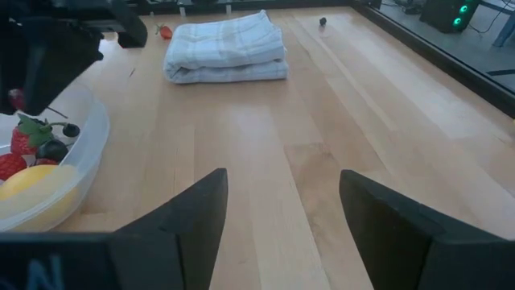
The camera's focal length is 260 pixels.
Sweeping your eyes across from the right edge, would the yellow lemon @ (x=29, y=190) be seen after or before the midpoint?
Answer:
After
Turning the camera which way, right or left, would fail to move the yellow lemon @ (x=29, y=190) toward the centre of the frame?
Answer:
Right
